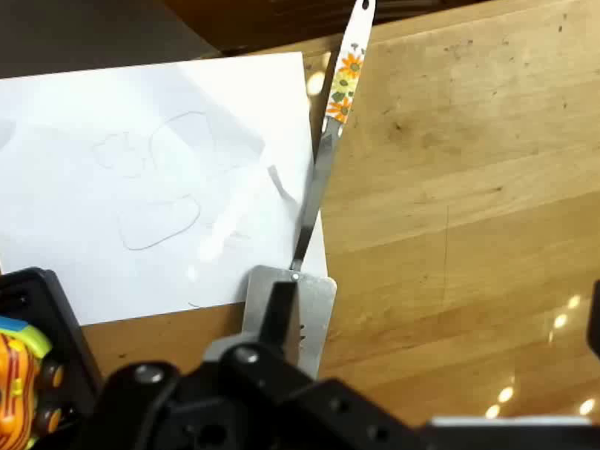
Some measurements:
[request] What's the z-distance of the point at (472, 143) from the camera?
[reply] about 496 millimeters
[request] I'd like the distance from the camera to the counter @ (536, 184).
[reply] about 509 millimeters
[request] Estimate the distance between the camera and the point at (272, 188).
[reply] about 493 millimeters
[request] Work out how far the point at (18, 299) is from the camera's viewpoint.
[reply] about 485 millimeters
